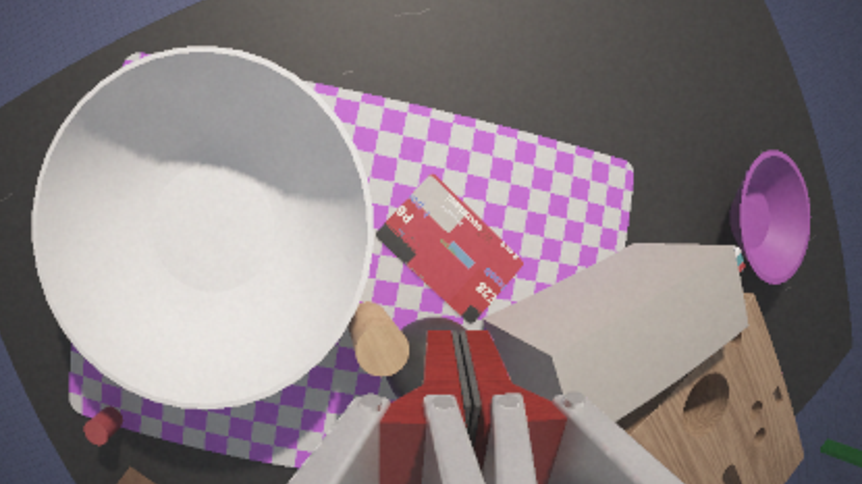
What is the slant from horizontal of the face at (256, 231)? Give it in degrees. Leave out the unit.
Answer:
0
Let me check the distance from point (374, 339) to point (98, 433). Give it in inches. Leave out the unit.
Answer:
7
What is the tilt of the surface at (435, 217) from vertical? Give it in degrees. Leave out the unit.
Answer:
90
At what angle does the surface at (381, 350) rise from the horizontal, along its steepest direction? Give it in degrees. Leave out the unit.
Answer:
0
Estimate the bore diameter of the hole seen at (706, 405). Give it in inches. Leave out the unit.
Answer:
2
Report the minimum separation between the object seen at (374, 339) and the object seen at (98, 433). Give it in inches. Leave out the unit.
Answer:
7
